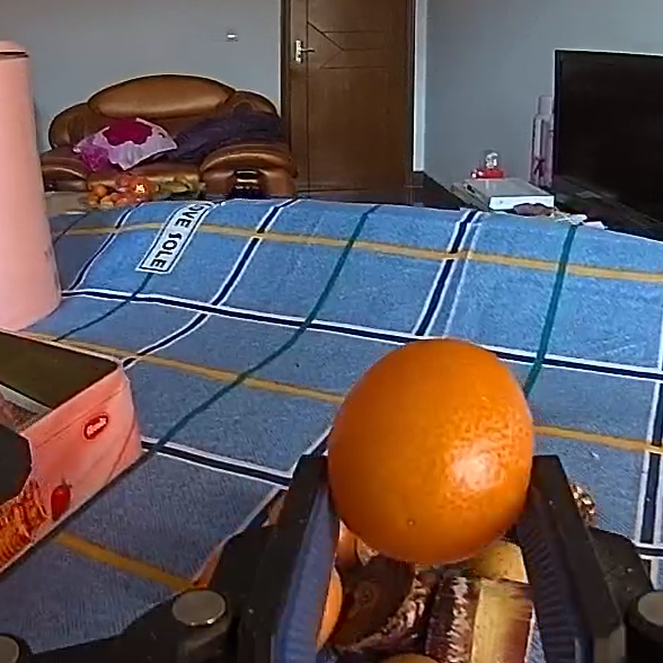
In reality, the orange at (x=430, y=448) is 33 mm wide.
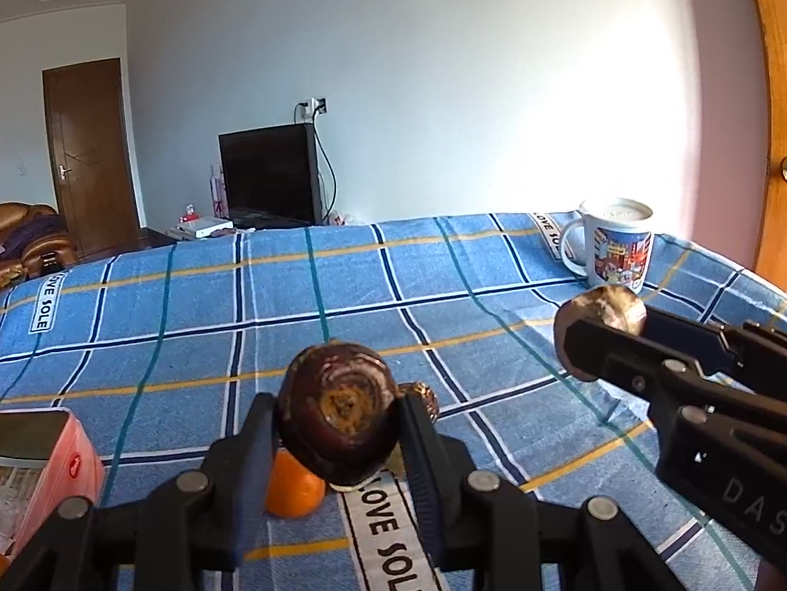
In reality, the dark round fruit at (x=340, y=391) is 33 mm wide.
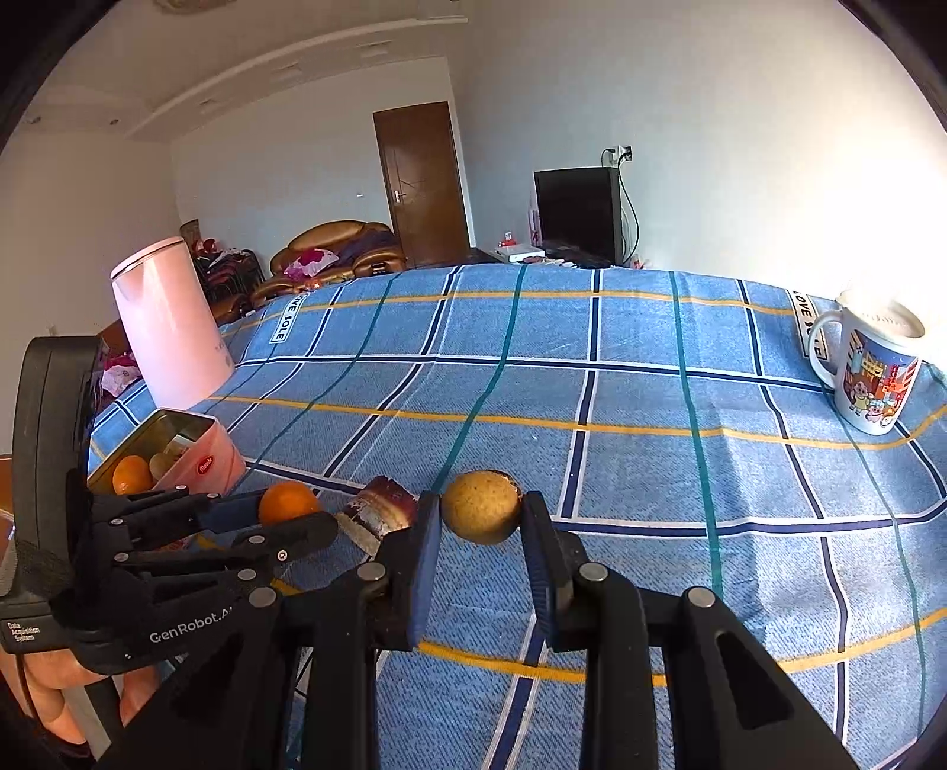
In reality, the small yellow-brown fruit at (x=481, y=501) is 25 mm wide.
